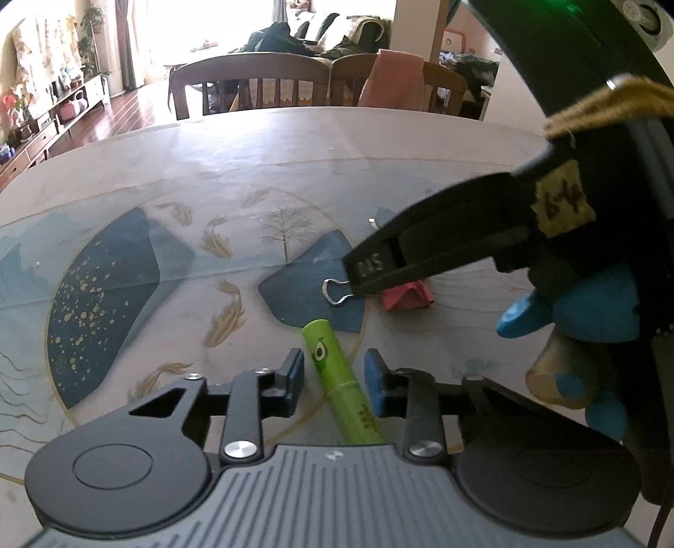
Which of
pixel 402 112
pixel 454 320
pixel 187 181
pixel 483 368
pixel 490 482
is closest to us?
pixel 490 482

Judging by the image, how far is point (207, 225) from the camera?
0.781ft

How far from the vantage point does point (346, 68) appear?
2.401 feet

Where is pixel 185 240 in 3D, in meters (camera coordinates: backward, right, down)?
(-0.225, -0.114, -0.032)

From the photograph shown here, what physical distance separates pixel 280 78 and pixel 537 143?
0.65 metres

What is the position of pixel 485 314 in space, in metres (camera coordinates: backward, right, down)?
(-0.201, 0.105, 0.022)

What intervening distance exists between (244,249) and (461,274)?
0.530 feet

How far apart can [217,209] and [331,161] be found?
133mm

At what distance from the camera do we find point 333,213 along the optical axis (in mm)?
257

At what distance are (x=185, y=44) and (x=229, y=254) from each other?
4517 mm

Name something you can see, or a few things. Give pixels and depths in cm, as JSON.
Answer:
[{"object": "clip", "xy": [407, 295], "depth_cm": 18.2}, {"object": "pink cloth", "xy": [394, 78], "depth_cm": 77.4}]

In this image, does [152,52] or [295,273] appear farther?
[152,52]

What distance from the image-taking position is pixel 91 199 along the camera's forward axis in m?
0.26

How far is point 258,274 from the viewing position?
8.20 inches

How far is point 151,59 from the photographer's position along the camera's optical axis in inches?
115.02

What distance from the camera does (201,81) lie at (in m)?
0.68

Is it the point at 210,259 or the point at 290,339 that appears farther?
the point at 210,259

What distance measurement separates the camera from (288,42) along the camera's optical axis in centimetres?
157.4
